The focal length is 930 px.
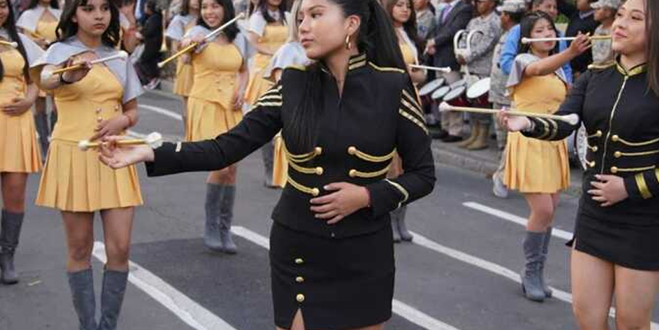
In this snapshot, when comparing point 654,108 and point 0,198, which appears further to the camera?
point 0,198

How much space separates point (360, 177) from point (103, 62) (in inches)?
86.8

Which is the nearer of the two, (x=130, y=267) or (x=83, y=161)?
(x=83, y=161)

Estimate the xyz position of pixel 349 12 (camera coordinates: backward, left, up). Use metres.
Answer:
(-3.23, -0.07, 0.53)

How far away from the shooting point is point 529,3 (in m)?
11.6

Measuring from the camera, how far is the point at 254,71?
31.8 feet

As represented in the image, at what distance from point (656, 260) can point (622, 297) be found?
216 mm

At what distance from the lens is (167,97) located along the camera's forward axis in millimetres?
16953

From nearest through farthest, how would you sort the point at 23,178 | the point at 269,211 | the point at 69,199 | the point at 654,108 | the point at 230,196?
the point at 654,108
the point at 69,199
the point at 23,178
the point at 230,196
the point at 269,211

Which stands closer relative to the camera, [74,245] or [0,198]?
[74,245]

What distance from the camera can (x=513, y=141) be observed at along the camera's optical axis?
6323 millimetres

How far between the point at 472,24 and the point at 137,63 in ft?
27.1

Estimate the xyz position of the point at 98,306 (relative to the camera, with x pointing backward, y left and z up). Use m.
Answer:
(-5.80, 1.46, -0.89)

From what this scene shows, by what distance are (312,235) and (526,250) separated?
3366 millimetres

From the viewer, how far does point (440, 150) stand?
38.9 feet

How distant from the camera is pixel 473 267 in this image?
709 cm

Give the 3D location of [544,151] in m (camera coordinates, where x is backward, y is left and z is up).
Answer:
(-6.14, -1.42, 0.09)

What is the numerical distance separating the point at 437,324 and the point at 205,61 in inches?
120

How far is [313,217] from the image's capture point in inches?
127

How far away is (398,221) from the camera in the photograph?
25.5 ft

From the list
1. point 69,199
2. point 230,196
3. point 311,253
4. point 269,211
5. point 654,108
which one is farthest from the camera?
point 269,211

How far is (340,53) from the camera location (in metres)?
3.30

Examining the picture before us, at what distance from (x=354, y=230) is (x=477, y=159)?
8.18 m
